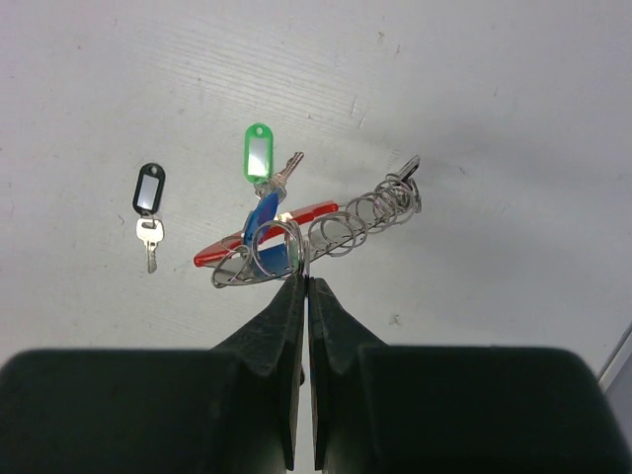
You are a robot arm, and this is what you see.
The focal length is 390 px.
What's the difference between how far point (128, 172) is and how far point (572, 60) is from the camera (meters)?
0.066

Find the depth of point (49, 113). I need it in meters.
0.337

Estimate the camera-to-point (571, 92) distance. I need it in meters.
0.283

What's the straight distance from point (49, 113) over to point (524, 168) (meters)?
0.401

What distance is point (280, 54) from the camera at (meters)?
0.301

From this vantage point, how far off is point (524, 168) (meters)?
0.301

